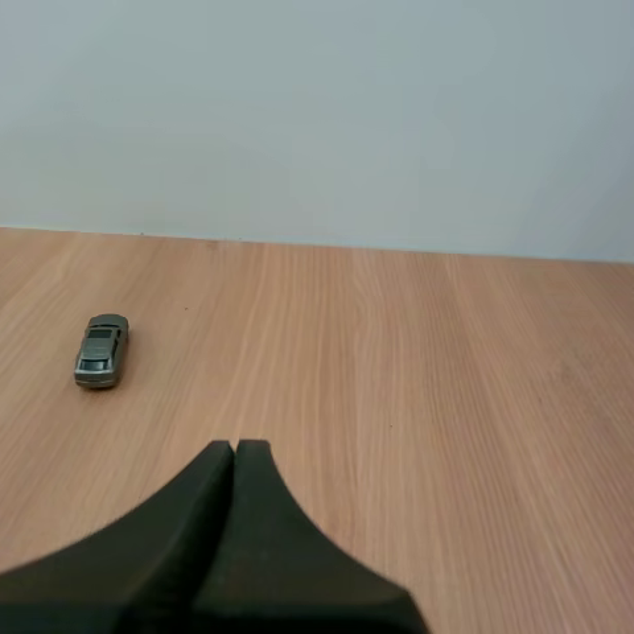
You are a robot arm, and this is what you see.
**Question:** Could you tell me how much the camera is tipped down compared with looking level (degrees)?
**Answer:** 34

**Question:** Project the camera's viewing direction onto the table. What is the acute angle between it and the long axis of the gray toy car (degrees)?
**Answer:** 11

